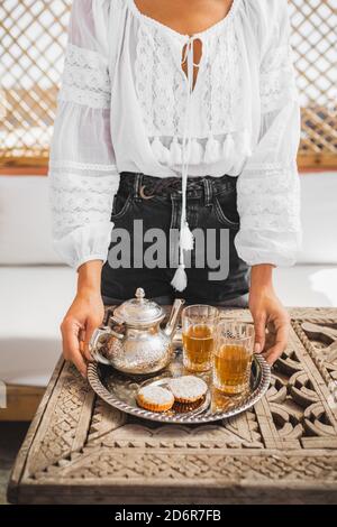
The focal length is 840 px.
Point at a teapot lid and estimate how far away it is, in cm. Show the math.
Location: (138, 310)
Opposite edges: (114, 312), (162, 310)
Span in the image = sqrt((162 - 114)**2 + (312 - 310)**2) = 48 px
True span ~ 7.9 cm
Depth = focal length * true span / span in the image = 840 * 7.9 / 48 = 138.2 cm
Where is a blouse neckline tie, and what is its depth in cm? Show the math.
Location: (184, 172)
Opposite edges: (180, 290), (193, 35)
Span in the image = sqrt((193 - 180)**2 + (290 - 35)**2) = 255 px
True span ~ 48.7 cm
Depth = focal length * true span / span in the image = 840 * 48.7 / 255 = 160.4 cm
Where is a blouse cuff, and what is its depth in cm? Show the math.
Location: (269, 247)
Opposite edges: (235, 244), (300, 248)
Span in the image = sqrt((300 - 235)**2 + (248 - 244)**2) = 65 px
True span ~ 12.1 cm
Depth = focal length * true span / span in the image = 840 * 12.1 / 65 = 156.4 cm
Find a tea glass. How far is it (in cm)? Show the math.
Location: (233, 357)
Opposite edges: (229, 394), (235, 322)
Span in the image = sqrt((235 - 229)**2 + (394 - 322)**2) = 72 px
True span ~ 11.8 cm
Depth = focal length * true span / span in the image = 840 * 11.8 / 72 = 137.7 cm
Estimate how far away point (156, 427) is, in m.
1.291
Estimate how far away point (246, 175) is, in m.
1.590
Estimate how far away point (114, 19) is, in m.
1.506
